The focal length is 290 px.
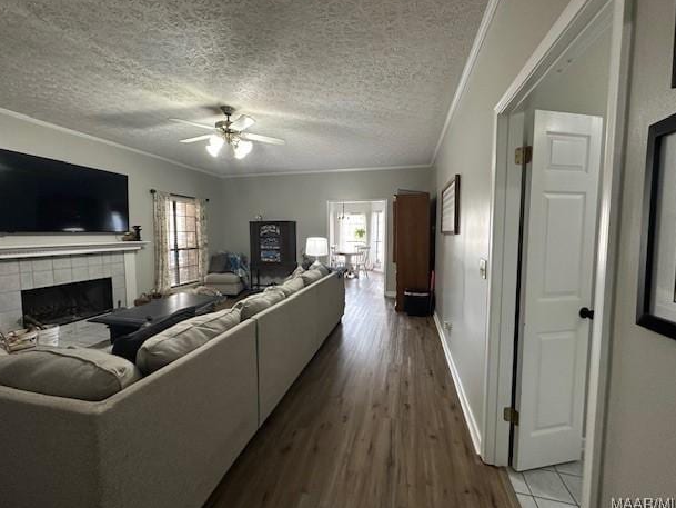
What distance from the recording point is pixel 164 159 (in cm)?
534

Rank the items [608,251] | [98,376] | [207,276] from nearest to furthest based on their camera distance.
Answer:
[608,251] < [98,376] < [207,276]

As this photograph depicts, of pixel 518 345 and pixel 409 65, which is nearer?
pixel 518 345

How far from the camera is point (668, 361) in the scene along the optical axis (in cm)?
58

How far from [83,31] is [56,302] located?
140 inches

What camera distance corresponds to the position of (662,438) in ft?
1.98

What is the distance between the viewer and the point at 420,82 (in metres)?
2.55

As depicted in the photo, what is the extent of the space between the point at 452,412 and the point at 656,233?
2002mm

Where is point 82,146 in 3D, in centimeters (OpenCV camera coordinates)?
(-358, -151, 402)

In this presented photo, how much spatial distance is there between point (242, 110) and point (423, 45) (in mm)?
1989

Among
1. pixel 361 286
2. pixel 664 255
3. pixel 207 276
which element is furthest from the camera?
pixel 361 286

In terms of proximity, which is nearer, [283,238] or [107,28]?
[107,28]

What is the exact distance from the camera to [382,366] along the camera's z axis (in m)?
2.88

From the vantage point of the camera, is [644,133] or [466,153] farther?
[466,153]

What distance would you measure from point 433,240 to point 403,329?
5.95ft

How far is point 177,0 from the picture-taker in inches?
64.6

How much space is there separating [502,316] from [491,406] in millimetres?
528

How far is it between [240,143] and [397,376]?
9.53 ft

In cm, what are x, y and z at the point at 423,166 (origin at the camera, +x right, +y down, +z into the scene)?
(174, -178, 585)

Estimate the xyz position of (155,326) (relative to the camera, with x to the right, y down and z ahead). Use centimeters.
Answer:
(-97, 38, 153)

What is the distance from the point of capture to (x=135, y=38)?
1.96 meters

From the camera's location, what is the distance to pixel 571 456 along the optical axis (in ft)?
5.56

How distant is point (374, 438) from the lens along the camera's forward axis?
189 centimetres
